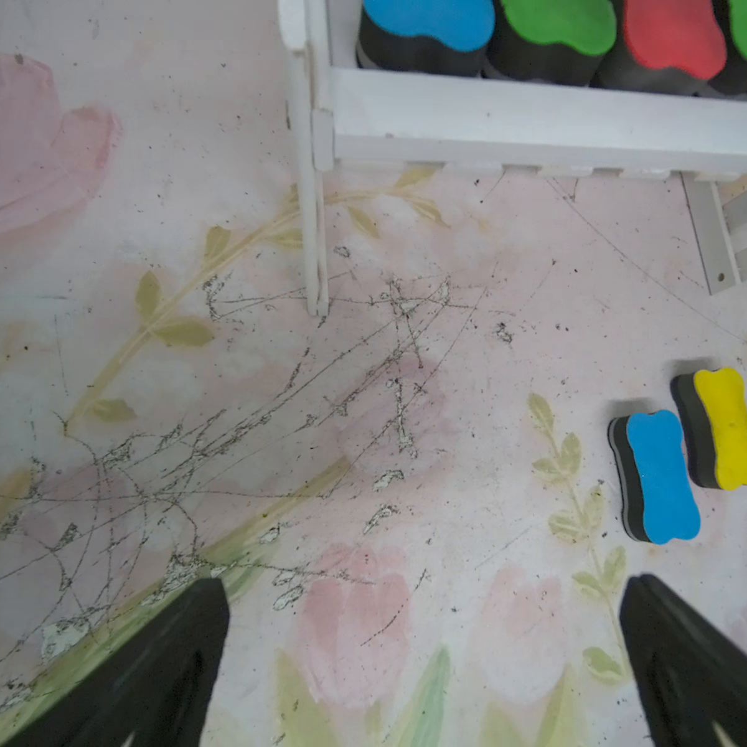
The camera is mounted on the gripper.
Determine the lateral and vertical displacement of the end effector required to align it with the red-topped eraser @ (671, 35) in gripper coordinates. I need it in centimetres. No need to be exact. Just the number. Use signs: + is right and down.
8, -11

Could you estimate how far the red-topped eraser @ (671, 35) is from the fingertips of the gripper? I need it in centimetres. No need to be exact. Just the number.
17

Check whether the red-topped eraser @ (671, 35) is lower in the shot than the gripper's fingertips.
no

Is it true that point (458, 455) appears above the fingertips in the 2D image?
yes

